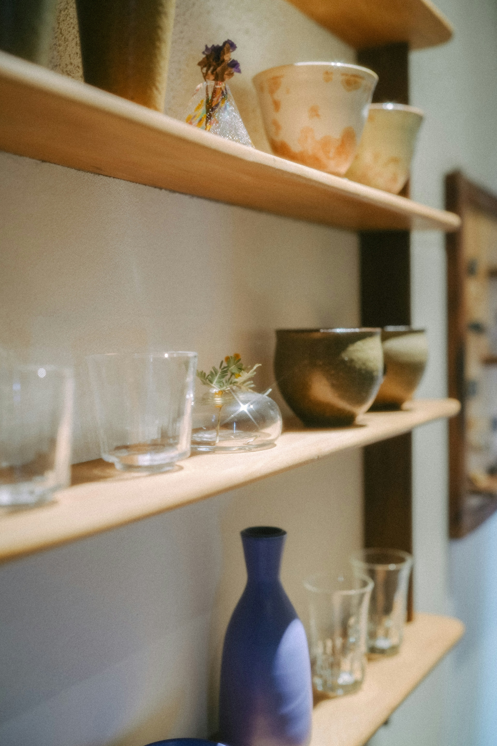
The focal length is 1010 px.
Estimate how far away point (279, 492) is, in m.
0.915
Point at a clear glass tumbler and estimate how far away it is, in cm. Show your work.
Location: (338, 630)
Opposite edges: (337, 696), (338, 575)
Span in pixels = √((338 - 337)² + (696 - 575)²) = 121 px
True span ≈ 10.8 cm
Depth = focal length × true span / span in pixels = 1010 × 10.8 / 121 = 90.1 cm
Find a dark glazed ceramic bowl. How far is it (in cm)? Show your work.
Location: (328, 373)
Opposite edges: (275, 373), (382, 372)
Span in pixels = √((382 - 275)² + (373 - 372)²) = 107 px
True span ≈ 8.8 cm
Depth = focal length × true span / span in pixels = 1010 × 8.8 / 107 = 83.1 cm
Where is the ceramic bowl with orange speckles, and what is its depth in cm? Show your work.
Location: (315, 111)
Opposite edges: (255, 89), (361, 127)
Span in pixels = √((361 - 255)² + (127 - 89)²) = 113 px
True span ≈ 8.8 cm
Depth = focal length × true span / span in pixels = 1010 × 8.8 / 113 = 78.7 cm
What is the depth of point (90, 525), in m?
0.568
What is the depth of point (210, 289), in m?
0.825
